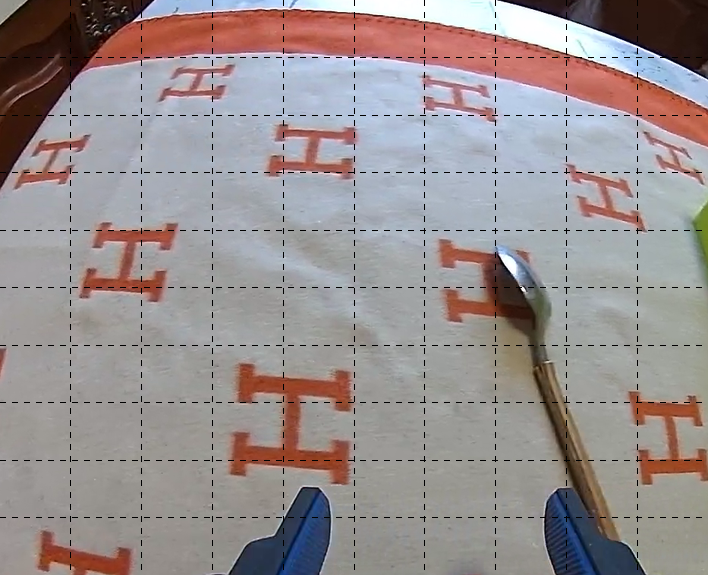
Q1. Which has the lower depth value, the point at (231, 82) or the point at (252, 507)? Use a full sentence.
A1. For the point at (231, 82) versus the point at (252, 507), closer to the camera is the point at (252, 507).

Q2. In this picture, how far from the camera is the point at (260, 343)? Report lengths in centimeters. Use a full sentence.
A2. Along the camera's viewing axis, the point at (260, 343) is 19.1 cm out.

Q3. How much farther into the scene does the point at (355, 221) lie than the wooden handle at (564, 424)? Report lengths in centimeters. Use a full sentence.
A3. Relative to the wooden handle at (564, 424), the point at (355, 221) is further back by 5.3 cm.

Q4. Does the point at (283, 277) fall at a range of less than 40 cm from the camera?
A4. Yep

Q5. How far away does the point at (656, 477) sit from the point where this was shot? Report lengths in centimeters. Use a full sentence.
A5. The point at (656, 477) appears at a camera distance of 16.5 cm.

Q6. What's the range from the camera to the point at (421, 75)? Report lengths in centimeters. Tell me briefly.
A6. The depth of the point at (421, 75) is 30.2 cm.

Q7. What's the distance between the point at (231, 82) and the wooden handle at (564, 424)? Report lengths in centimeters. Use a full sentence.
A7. A string stretched from the point at (231, 82) to the wooden handle at (564, 424) would measure 28.6 cm.

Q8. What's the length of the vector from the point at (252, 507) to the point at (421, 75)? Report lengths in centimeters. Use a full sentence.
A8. The distance of the point at (252, 507) from the point at (421, 75) is about 28.4 cm.

